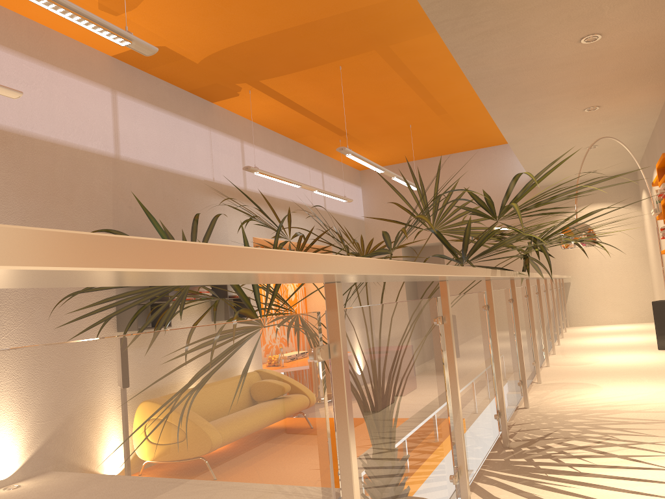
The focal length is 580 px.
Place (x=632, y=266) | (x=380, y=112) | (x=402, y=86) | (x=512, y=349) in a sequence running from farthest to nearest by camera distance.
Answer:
(x=632, y=266)
(x=380, y=112)
(x=402, y=86)
(x=512, y=349)

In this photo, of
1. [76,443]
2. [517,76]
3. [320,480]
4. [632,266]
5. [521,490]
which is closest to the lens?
[76,443]

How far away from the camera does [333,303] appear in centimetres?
122

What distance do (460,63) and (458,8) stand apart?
3.02 feet

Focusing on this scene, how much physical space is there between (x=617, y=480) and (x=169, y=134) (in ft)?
18.6

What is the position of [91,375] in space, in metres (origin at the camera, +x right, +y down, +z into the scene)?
(-0.27, 0.14, 0.66)

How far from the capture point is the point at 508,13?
3.77 m

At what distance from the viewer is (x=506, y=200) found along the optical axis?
100.0 inches

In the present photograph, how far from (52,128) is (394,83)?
4069 millimetres

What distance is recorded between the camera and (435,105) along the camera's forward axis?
831cm

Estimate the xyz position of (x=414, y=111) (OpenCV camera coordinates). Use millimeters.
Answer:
(1202, -2036, 8497)

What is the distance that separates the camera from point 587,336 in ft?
27.6

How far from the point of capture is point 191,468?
2.60 ft

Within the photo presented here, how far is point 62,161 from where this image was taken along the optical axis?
5.18 m

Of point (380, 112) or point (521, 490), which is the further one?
point (380, 112)

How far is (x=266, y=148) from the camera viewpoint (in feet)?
28.2

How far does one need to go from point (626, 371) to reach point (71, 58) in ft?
19.0

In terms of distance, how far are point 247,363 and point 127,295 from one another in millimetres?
2015

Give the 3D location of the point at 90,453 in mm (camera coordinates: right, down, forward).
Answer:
(-270, 227, 643)

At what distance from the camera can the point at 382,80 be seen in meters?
7.19

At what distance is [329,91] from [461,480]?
6.08 metres

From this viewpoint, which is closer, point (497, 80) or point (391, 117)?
point (497, 80)

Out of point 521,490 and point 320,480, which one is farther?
point 521,490
